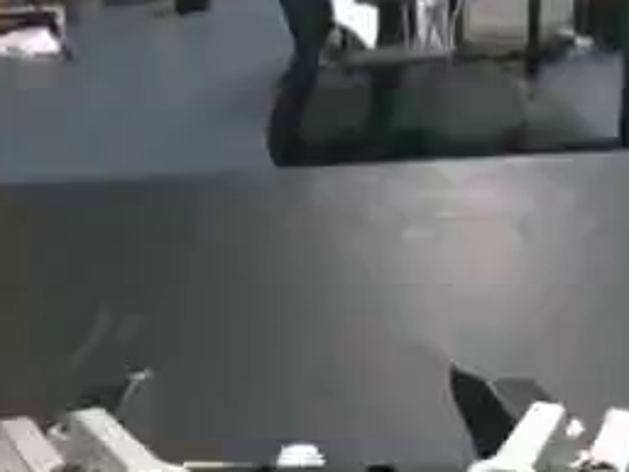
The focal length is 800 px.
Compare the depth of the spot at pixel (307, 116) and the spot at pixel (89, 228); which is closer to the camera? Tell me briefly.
The spot at pixel (89, 228) is closer to the camera.

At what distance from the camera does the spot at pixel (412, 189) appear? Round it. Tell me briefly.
56 cm or so.

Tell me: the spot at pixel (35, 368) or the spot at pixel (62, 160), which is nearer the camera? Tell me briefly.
The spot at pixel (35, 368).

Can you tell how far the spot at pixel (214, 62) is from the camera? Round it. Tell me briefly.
It's 409 cm away.

